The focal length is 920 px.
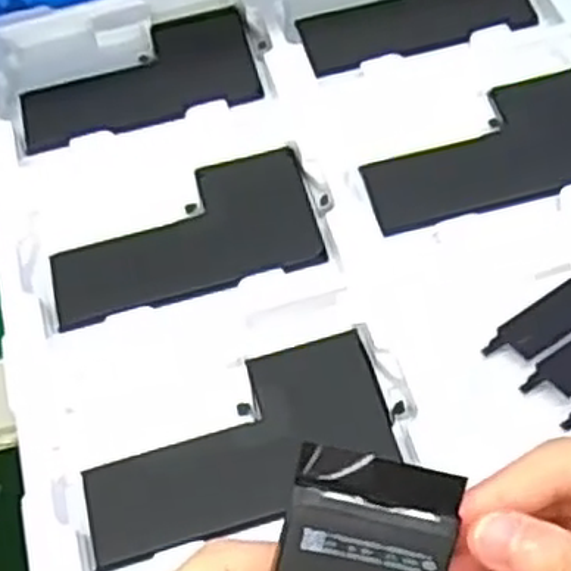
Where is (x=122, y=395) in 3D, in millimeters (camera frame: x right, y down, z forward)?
(-58, 40, 334)

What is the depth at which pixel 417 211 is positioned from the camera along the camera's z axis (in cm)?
36.6

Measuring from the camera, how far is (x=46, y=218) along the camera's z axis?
39.0 centimetres

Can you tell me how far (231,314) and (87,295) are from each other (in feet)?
0.201

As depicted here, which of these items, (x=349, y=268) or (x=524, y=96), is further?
(x=524, y=96)

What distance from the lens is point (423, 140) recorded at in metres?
0.393

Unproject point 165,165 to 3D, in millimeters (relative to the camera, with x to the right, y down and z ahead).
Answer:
(-50, -49, 403)

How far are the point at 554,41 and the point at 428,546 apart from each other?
10.75 inches

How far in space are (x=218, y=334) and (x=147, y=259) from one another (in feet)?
0.177

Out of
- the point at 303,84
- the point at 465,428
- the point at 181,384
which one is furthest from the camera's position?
the point at 303,84

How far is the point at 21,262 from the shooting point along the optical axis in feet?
1.232

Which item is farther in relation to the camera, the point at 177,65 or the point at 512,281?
the point at 177,65

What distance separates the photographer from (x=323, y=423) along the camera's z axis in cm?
31.6

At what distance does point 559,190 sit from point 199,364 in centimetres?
15.7

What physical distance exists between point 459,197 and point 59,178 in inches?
6.59

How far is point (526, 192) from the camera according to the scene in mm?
367

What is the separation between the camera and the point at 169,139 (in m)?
0.413

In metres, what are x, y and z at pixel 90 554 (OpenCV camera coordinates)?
(-0.064, 0.088, 0.296)

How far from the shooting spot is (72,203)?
395 mm

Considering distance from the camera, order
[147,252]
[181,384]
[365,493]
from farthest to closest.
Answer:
[147,252] → [181,384] → [365,493]

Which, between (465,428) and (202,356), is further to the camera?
(202,356)

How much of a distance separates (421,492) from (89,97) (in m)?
0.281

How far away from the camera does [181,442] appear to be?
1.051ft
